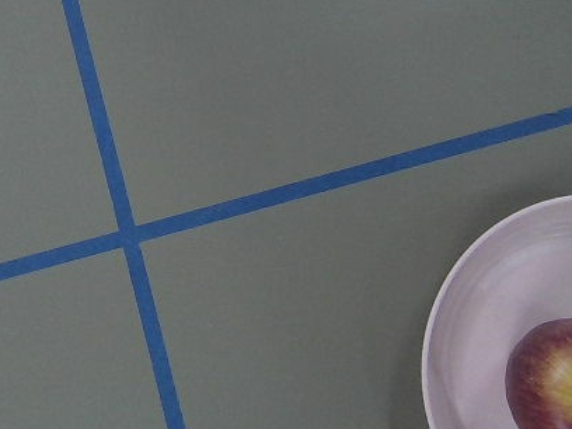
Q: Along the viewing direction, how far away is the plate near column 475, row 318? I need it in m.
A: Roughly 0.389 meters.
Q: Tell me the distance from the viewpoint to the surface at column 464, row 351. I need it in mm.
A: Its depth is about 387 millimeters.
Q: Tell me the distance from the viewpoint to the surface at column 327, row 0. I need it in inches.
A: I'd estimate 16.2 inches.
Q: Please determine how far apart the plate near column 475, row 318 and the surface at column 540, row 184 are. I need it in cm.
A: Roughly 9.2 centimeters.
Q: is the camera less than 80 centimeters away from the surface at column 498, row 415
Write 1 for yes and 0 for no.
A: 1
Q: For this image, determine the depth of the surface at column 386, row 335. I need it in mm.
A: Looks like 393 millimeters.
